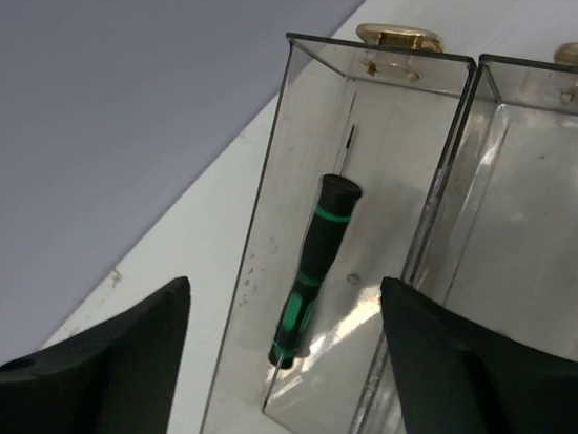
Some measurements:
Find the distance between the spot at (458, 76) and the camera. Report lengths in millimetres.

I'd say 168 millimetres.

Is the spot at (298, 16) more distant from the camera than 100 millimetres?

yes

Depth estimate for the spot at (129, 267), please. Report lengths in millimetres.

Depth: 342 millimetres.

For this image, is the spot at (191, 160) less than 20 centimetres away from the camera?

no

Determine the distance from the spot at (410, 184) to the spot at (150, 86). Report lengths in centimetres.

Around 15.7 centimetres, point to point.

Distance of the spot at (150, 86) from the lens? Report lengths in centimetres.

About 23.9 centimetres.

